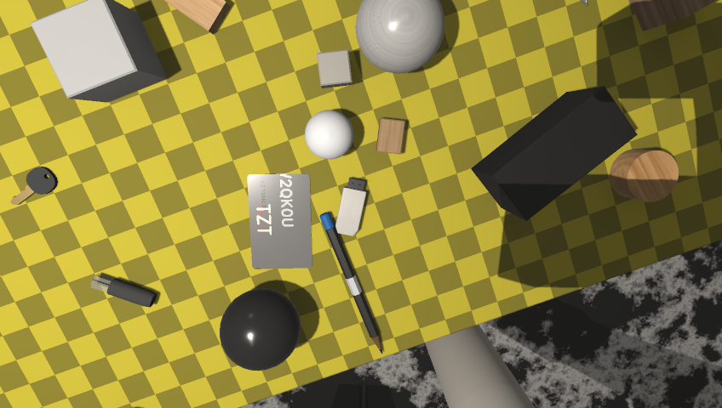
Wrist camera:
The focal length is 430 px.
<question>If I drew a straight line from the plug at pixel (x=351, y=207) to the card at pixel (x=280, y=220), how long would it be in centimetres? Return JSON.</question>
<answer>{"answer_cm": 6.4}</answer>
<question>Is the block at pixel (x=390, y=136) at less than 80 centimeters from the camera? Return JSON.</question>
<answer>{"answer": true}</answer>
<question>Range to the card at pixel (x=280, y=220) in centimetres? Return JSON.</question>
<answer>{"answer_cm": 37.9}</answer>
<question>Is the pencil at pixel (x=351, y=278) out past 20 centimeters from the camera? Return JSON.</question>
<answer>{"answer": true}</answer>
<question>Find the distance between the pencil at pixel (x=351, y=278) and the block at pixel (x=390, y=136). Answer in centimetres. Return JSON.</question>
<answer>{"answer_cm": 13.0}</answer>
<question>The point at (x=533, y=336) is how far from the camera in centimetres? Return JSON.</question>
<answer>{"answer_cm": 113.9}</answer>
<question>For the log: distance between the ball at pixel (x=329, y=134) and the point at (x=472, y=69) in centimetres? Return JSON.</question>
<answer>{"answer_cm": 13.8}</answer>
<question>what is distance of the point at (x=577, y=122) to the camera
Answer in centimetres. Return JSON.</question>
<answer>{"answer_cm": 31.6}</answer>
